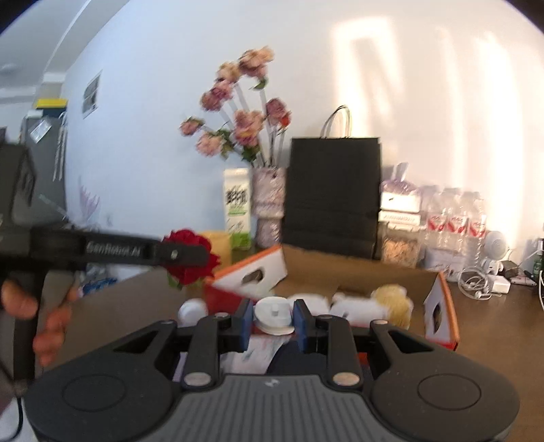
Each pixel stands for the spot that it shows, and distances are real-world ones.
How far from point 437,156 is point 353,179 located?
0.273 meters

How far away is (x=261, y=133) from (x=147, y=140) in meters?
0.756

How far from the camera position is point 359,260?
1.481 feet

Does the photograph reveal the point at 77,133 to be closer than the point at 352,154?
No

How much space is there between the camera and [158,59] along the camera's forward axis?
0.983 metres

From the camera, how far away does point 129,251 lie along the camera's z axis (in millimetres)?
130

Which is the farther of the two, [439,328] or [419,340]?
[439,328]

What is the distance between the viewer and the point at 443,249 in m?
0.549

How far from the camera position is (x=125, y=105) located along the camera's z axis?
46.15 inches

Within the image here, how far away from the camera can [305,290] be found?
1.589 feet

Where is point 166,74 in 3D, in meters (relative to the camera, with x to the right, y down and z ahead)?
(-0.539, -0.862, 0.974)

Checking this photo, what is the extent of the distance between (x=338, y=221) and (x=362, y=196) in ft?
0.302

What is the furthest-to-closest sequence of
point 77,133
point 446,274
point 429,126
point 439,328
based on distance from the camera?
point 77,133 > point 429,126 > point 446,274 > point 439,328

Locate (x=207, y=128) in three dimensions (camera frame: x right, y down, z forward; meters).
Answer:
(-0.265, -0.471, 0.918)

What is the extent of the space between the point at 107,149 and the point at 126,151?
0.301 m

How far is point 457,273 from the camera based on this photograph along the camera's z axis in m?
0.495

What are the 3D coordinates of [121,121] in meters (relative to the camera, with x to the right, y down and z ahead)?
(-0.932, -0.761, 1.214)

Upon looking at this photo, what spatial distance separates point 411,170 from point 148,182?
46.22 inches

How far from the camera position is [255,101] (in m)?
0.791

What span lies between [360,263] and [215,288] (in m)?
0.269

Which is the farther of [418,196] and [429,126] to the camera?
[429,126]

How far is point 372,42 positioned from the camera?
55.3cm

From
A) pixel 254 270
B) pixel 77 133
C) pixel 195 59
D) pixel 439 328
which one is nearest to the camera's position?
pixel 439 328
